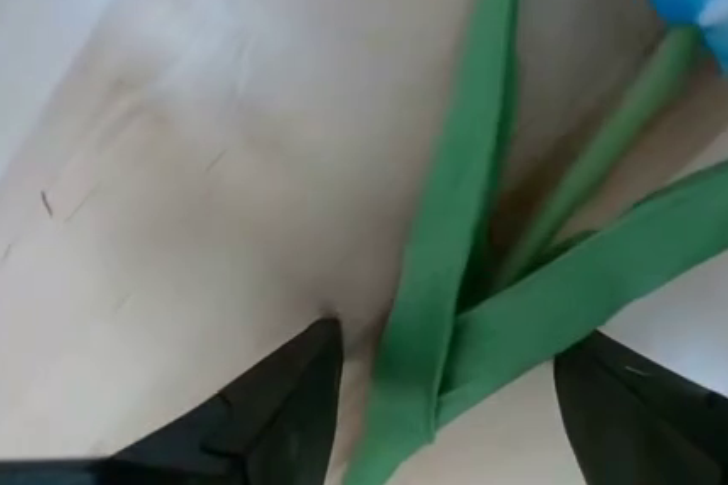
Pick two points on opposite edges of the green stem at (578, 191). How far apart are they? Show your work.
Real size ≈ 4.7 cm
Endpoints: (513, 282), (697, 30)
Apparent size = sqrt((697 - 513)^2 + (282 - 30)^2) = 312 px
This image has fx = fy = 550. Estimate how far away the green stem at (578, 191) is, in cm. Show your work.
Depth = focal length * real size / apparent size = 550 * 4.7 / 312 = 8.3 cm
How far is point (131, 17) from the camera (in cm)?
8.0
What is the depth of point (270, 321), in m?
0.103
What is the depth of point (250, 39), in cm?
8.1
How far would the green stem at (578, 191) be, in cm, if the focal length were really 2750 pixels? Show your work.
Depth = focal length * real size / apparent size = 2750 * 4.7 / 312 = 41.4 cm
